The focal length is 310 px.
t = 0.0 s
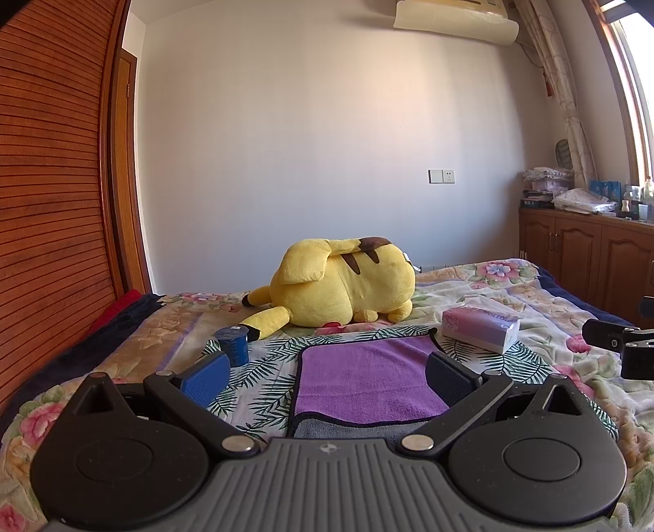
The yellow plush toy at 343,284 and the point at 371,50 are 1.62 m apart.
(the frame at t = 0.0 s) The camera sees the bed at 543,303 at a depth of 0.74 m.
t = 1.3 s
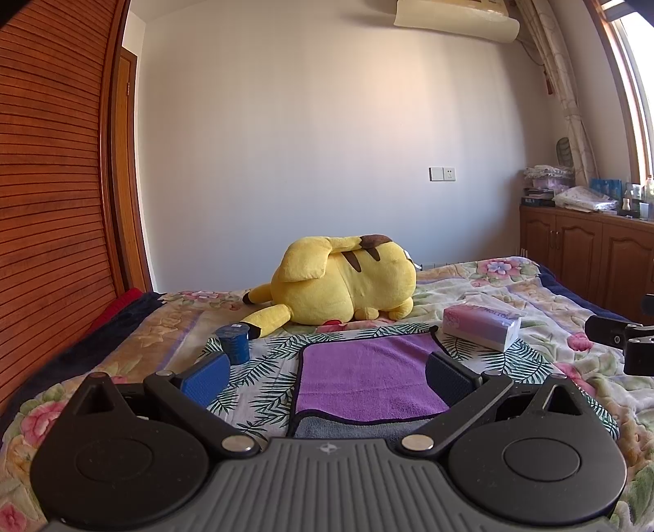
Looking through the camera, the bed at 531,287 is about 0.86 m away.
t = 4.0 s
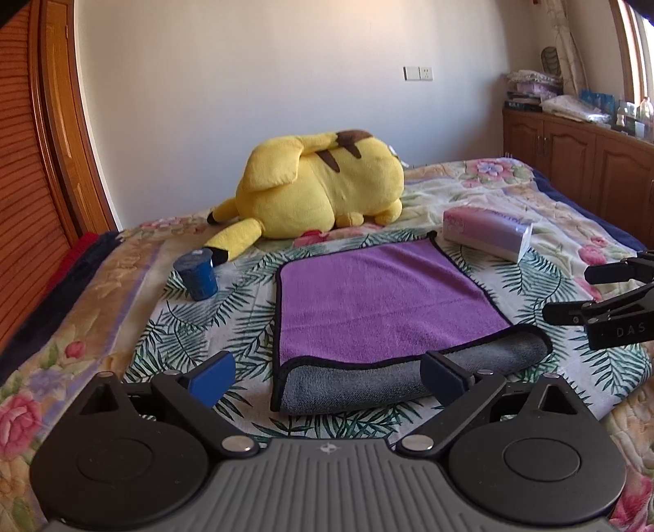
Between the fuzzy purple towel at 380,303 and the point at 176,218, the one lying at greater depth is the point at 176,218.
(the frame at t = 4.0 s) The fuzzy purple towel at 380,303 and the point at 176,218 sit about 0.77 m from each other.
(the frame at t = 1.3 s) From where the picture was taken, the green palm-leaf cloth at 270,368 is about 0.54 m away.
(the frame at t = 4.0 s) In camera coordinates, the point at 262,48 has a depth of 1.18 m.
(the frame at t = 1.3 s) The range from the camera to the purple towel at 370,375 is 0.49 m.
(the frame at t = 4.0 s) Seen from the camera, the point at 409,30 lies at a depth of 1.19 m.
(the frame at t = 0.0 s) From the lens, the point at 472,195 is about 1.71 m away.
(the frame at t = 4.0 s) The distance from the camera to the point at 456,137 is 1.55 m.
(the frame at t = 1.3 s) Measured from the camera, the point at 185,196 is 1.67 m away.
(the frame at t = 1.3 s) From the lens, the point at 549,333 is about 0.57 m away.
